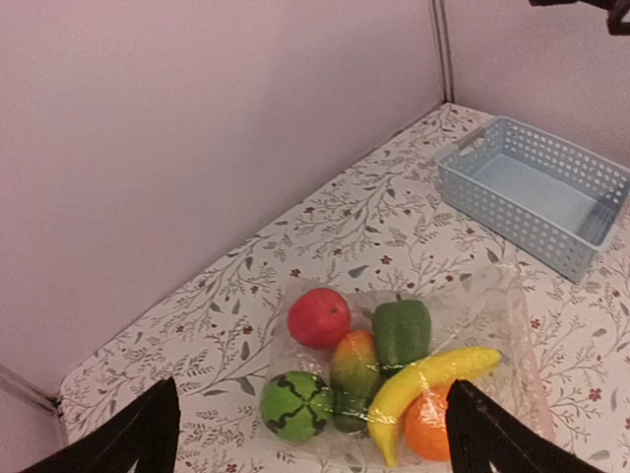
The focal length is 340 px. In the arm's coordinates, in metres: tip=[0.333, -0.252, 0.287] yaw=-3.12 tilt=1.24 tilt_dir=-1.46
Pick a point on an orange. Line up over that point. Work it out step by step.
Orange: at (425, 416)
Spot straight below the gripper: (384, 468)
Offset right in the image ≈ 0.046 m
Offset up in the image ≈ 0.038 m
Image right, in the arm's axes = (cos(yaw), sin(yaw)) = (cos(-3.12), sin(-3.12)) = (-1.000, -0.022)
Image up, in the arm's axes = (-sin(yaw), cos(yaw)) = (0.022, -1.000)
Move = offset right * image right + offset up * image up = 0.046 * (-1.000, -0.022) + 0.038 * (0.022, -1.000) = (-0.045, -0.039) m
Target = tip + move = (0.333, -0.252) + (-0.045, -0.039) = (0.288, -0.291) m
Distance to move = sqrt((-0.045)^2 + (-0.039)^2) = 0.060 m
Lined up before the move (within 0.02 m)? 0.060 >= 0.02, so no
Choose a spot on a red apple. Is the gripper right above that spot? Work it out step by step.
Red apple: at (320, 314)
Spot straight below the gripper: (384, 468)
Offset right in the image ≈ -0.050 m
Offset up in the image ≈ 0.168 m
Image right, in the arm's axes = (cos(yaw), sin(yaw)) = (cos(-3.12), sin(-3.12)) = (-1.000, -0.022)
Image up, in the arm's axes = (-sin(yaw), cos(yaw)) = (0.022, -1.000)
Move = offset right * image right + offset up * image up = -0.050 * (-1.000, -0.022) + 0.168 * (0.022, -1.000) = (0.054, -0.167) m
Target = tip + move = (0.333, -0.252) + (0.054, -0.167) = (0.387, -0.419) m
Distance to move = sqrt(0.054^2 + (-0.167)^2) = 0.176 m
Lined up (within 0.02 m)? 0.176 >= 0.02, so no
